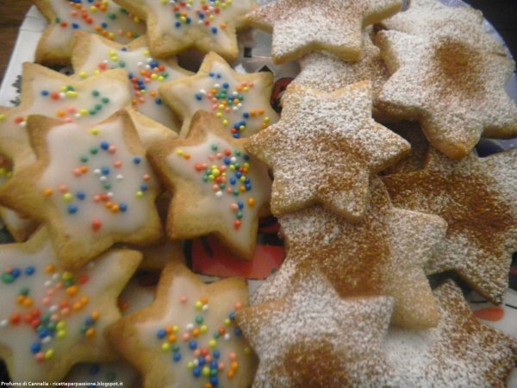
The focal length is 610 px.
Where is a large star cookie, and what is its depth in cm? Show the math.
Location: (363, 256)
Edges: (287, 246), (430, 258)
Size in the image = √((430 - 287)² + (258 - 246)²) = 144 px
Real size ≈ 6.0 cm
Depth = focal length × real size / size in the image = 610 × 6.0 / 144 = 25.4 cm
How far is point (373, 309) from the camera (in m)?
0.239
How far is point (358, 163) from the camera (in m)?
0.260
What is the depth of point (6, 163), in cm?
26.0
